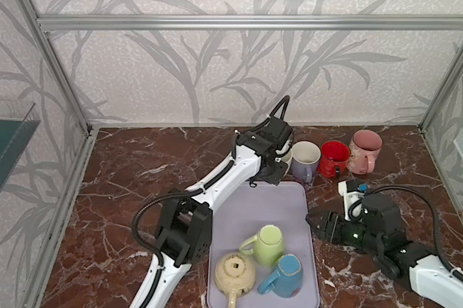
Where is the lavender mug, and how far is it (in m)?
(304, 160), 1.103 m
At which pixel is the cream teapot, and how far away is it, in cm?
(235, 275), 81.2 cm
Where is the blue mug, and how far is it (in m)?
(287, 280), 0.802 m
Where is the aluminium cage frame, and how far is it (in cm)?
(48, 25), 96.1 cm
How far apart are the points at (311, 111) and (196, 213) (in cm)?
74.9
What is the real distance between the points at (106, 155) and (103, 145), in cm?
4.9
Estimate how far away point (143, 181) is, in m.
1.098
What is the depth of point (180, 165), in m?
1.133
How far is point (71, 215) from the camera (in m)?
1.020
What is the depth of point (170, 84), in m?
1.151
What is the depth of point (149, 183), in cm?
109.7
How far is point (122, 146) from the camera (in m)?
1.184
